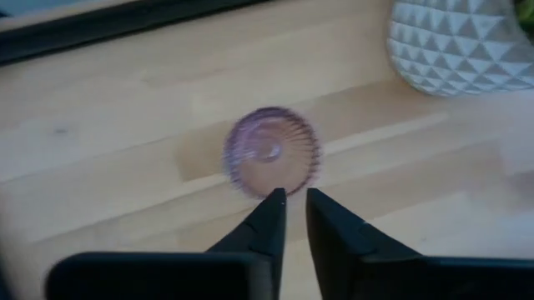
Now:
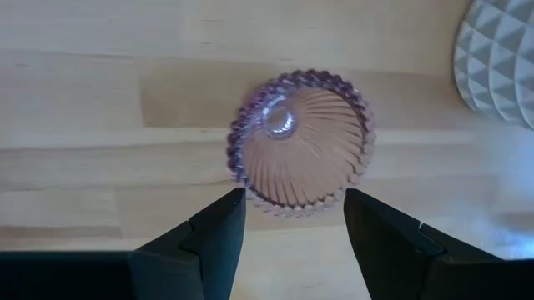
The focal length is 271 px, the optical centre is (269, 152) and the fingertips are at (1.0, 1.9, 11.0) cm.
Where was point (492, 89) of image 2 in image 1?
[425, 76]
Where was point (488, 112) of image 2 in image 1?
[438, 92]
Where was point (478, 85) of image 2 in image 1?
[417, 76]
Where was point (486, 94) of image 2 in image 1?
[425, 81]
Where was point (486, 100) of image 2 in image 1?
[429, 84]
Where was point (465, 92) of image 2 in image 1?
[414, 83]
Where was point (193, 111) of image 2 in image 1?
[213, 161]
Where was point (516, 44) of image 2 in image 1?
[418, 42]
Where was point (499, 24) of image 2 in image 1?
[403, 33]
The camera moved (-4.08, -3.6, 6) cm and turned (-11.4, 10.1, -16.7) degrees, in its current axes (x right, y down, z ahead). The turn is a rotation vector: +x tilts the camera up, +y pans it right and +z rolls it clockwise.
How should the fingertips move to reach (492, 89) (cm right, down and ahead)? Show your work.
Match in image 1: (425, 76)
Lens distortion: small
Corrected for the turn = (425, 76) rotated by (11.4, -10.1, 16.7) degrees = (396, 66)
Parallax in x = 396 - 492 = -96 px
Pixels from centre = 396 - 269 = 127 px
Depth = (focal length * move right - pixels from centre * move ahead) / parallax = (271 * (-4.08) - 127 * 6) / (-96) = (-1105.68 - 762) / (-96) = -1867.68 / (-96) = 19.5 cm
Right of the camera ≈ 16.3 cm
Down from the camera ≈ -4.6 cm
From the fingertips = (right, down, depth) - fingertips = (16.3, -4.6, 19.5) - (1.0, 1.9, 11.0) = (15.3, -6.5, 8.5) cm
Would the fingertips close on that exact spot? no
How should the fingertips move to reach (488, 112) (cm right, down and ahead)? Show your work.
Match in image 1: (438, 92)
Lens distortion: small
Corrected for the turn = (438, 92) rotated by (11.4, -10.1, 16.7) degrees = (401, 85)
Parallax in x = 401 - 488 = -87 px
Pixels from centre = 401 - 269 = 132 px
Depth = (focal length * move right - pixels from centre * move ahead) / parallax = (271 * (-4.08) - 132 * 6) / (-87) = (-1105.68 - 792) / (-87) = -1897.68 / (-87) = 21.8 cm
Right of the camera ≈ 17.9 cm
Down from the camera ≈ -3.3 cm
From the fingertips = (right, down, depth) - fingertips = (17.9, -3.3, 21.8) - (1.0, 1.9, 11.0) = (16.9, -5.2, 10.8) cm
Would the fingertips close on that exact spot? no
